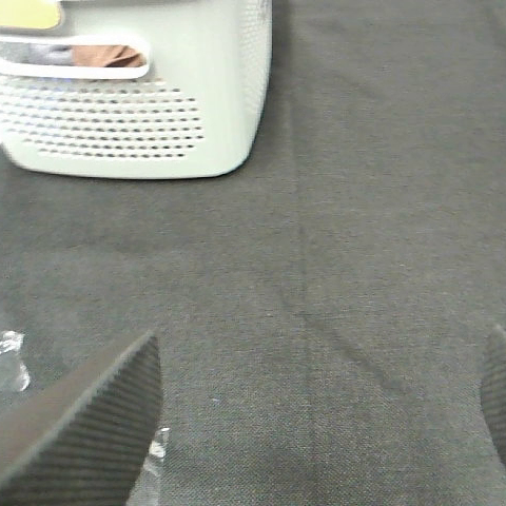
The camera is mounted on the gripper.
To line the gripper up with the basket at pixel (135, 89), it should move 6 inches to the left and 1 inch up.
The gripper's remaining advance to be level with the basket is 13 inches.
